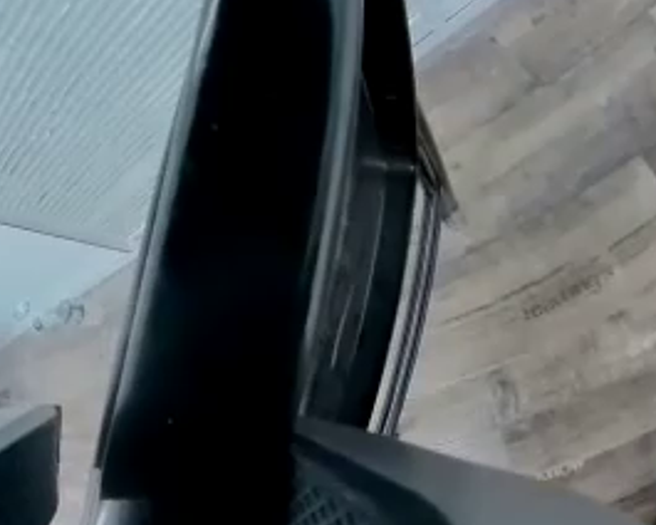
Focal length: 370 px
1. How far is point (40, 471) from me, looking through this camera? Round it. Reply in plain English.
It's roughly 8 cm from the lens.
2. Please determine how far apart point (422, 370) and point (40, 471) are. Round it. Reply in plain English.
They're about 76 cm apart.
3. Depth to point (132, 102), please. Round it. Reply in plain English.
Approximately 65 cm.
